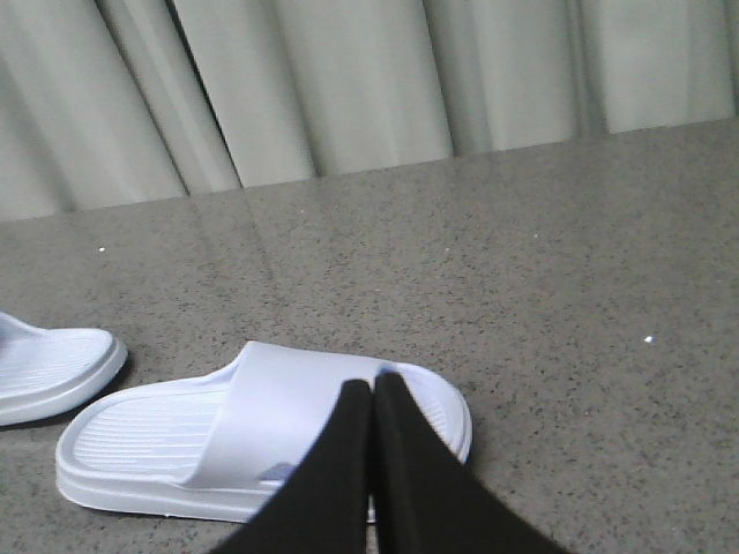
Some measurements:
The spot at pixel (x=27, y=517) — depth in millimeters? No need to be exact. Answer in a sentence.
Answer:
The depth of the spot at pixel (x=27, y=517) is 329 millimeters.
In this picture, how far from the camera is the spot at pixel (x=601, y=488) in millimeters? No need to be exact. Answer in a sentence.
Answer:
The spot at pixel (x=601, y=488) appears at a camera distance of 271 millimeters.
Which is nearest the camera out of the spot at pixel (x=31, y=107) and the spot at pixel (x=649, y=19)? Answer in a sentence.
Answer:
Of the spot at pixel (x=31, y=107) and the spot at pixel (x=649, y=19), nearest the camera position is the spot at pixel (x=649, y=19).
